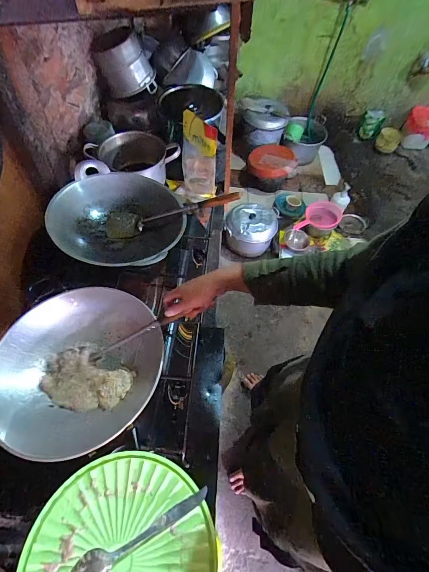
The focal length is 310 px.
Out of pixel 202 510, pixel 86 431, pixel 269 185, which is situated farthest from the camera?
pixel 269 185

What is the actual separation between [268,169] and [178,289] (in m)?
1.664

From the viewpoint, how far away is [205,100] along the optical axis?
1325mm

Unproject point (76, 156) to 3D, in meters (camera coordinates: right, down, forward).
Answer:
(-0.497, -0.468, 1.105)

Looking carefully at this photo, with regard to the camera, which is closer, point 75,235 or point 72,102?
point 75,235

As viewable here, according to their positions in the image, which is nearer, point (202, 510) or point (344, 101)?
point (202, 510)

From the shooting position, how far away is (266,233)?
65.28 inches

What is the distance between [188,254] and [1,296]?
49.7cm

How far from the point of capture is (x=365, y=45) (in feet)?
6.260

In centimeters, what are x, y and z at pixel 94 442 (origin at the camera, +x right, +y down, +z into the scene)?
(-22.2, 28.9, 56.9)

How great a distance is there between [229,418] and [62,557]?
111.2 cm

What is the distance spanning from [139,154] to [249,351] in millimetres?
1022

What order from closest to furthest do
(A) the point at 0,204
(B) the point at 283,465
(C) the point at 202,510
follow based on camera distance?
(C) the point at 202,510 → (A) the point at 0,204 → (B) the point at 283,465

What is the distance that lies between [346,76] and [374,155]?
1.859ft

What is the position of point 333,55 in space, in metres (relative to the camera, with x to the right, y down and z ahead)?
(0.742, -1.430, 1.905)

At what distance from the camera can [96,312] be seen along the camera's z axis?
2.357 ft

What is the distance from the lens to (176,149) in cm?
104.9

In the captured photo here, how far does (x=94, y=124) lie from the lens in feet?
3.994

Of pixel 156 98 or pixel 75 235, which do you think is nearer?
pixel 75 235

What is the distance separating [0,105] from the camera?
68.4 cm

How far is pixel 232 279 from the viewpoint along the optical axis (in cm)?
52.8

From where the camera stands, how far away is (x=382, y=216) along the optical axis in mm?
2012

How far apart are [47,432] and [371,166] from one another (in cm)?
247.5
